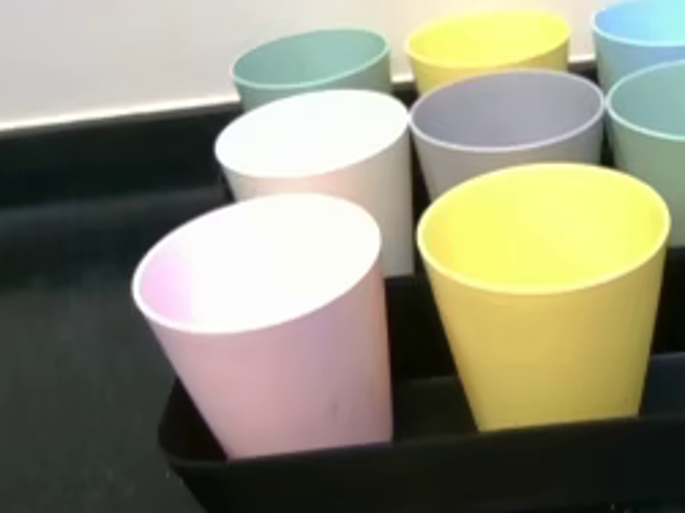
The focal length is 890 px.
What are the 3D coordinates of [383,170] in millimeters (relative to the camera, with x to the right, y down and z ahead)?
(17, -32, 339)

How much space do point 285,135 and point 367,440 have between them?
0.15 m

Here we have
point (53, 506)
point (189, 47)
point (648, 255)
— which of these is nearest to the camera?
point (648, 255)

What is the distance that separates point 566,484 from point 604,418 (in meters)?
0.03

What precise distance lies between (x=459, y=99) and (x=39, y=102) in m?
0.27

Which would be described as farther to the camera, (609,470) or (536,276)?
(536,276)

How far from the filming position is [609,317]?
0.24 metres

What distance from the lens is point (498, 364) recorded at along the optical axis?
253 millimetres

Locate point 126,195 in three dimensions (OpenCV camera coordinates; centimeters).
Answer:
(-12.1, -3.4, 53.7)

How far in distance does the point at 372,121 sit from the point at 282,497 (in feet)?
0.55

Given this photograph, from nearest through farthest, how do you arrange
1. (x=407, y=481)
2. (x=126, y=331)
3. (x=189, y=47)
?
(x=407, y=481)
(x=126, y=331)
(x=189, y=47)

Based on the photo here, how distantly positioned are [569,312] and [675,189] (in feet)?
0.36

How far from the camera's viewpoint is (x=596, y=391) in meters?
0.26

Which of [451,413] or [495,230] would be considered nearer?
[495,230]

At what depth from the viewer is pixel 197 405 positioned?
279mm

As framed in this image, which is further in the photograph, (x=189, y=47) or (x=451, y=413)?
(x=189, y=47)

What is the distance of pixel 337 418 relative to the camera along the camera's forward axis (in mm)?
269

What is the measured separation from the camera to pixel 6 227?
1.756 ft

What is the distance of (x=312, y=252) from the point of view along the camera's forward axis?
0.30 m

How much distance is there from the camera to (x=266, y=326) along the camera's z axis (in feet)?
0.81

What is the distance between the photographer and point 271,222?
0.30 meters

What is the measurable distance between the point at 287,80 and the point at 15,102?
0.585 feet

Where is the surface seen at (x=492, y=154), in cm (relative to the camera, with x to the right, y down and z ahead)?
(5.6, -3.7, 32.3)
